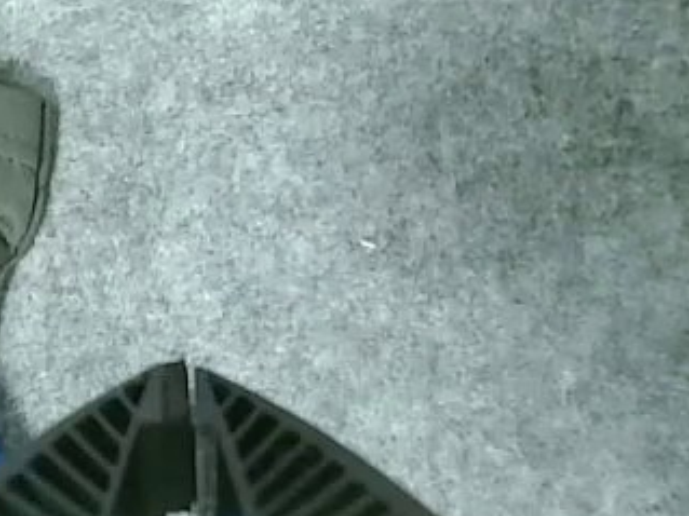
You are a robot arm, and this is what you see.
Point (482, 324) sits 0.219 m from the camera.
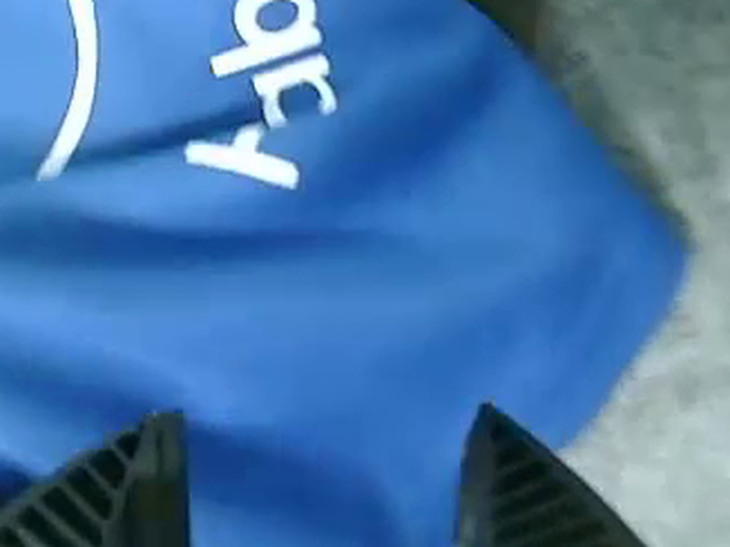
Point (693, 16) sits 0.182 m from the camera.
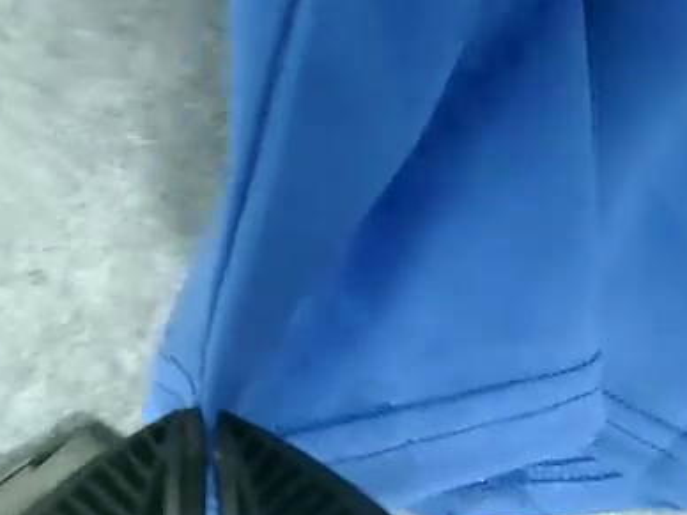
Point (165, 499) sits 0.114 m from the camera.
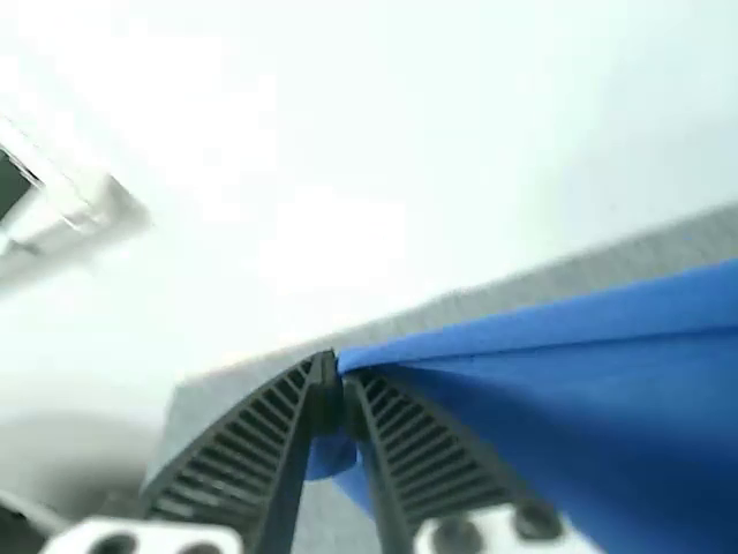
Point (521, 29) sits 0.395 m from the camera.
